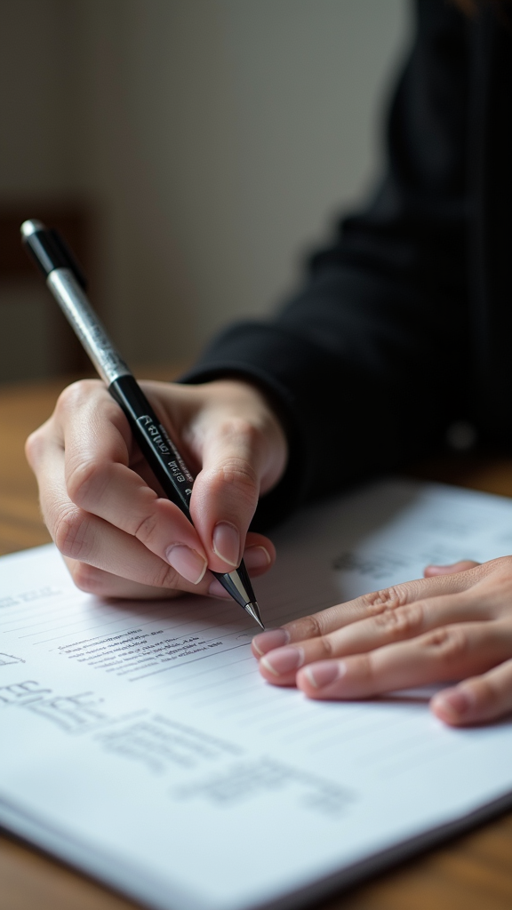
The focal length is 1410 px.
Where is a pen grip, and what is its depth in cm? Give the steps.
Pixel: (154, 442)
Opposite edges: (119, 378), (190, 520)
Size in the image = sqrt((190 - 119)**2 + (520 - 378)**2) = 159 px
Real size ~ 4.5 cm
Depth = focal length * real size / size in the image = 1410 * 4.5 / 159 = 39.9 cm
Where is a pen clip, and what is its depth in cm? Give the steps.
Pixel: (68, 257)
Opposite edges: (50, 227), (86, 289)
Size in the image = sqrt((86 - 50)**2 + (289 - 227)**2) = 72 px
Real size ~ 2.3 cm
Depth = focal length * real size / size in the image = 1410 * 2.3 / 72 = 45.0 cm
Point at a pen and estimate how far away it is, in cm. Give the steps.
Pixel: (123, 386)
Opposite edges: (28, 222), (261, 626)
Size in the image = sqrt((261 - 28)**2 + (626 - 222)**2) = 466 px
Real size ~ 13.9 cm
Depth = focal length * real size / size in the image = 1410 * 13.9 / 466 = 42.1 cm
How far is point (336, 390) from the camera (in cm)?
51.6
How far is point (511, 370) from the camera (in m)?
0.582
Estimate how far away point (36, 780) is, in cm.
30.8
